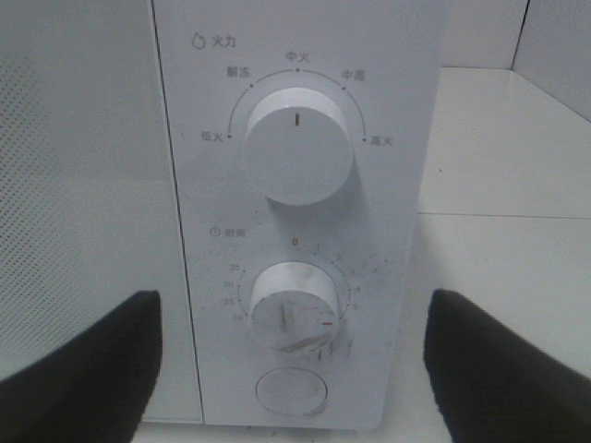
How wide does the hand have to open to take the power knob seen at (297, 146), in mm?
35 millimeters.
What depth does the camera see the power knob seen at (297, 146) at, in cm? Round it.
15 centimeters.
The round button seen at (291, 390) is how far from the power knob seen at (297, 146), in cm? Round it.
14 centimeters.
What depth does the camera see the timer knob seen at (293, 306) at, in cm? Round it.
18 centimeters.
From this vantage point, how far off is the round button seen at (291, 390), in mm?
233 millimeters.
